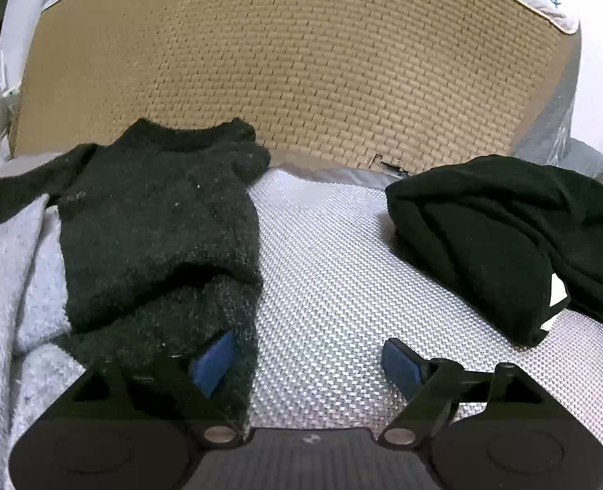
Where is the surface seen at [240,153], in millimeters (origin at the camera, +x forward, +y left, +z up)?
(304, 64, 96)

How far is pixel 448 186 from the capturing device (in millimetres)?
215

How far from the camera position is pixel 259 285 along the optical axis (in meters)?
0.174

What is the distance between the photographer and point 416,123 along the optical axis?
1.179 feet

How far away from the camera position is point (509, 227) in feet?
0.604

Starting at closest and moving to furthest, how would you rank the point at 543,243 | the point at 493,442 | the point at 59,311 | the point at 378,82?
the point at 493,442
the point at 59,311
the point at 543,243
the point at 378,82

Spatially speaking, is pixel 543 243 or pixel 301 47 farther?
pixel 301 47

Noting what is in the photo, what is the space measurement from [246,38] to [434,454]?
0.476m

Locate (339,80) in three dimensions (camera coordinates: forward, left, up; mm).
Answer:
(361, -49, 221)

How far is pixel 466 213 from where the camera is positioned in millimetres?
202

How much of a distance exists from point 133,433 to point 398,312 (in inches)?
6.22

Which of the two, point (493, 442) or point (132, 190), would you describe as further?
point (132, 190)

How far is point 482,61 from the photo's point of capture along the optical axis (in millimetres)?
318

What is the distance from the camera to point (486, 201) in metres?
0.200

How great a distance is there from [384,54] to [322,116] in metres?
0.126

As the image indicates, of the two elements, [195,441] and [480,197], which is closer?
[195,441]

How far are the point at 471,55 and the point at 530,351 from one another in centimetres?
39.3

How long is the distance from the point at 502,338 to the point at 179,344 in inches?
7.45

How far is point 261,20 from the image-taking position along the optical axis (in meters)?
0.348

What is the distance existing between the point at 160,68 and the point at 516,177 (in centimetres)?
49.9

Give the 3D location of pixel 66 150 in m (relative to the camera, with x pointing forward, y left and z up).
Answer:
(0.459, 0.478, 0.203)

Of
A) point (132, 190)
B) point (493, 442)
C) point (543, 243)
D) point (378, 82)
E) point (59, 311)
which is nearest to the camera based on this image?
point (493, 442)

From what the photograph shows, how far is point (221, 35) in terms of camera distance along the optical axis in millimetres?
363
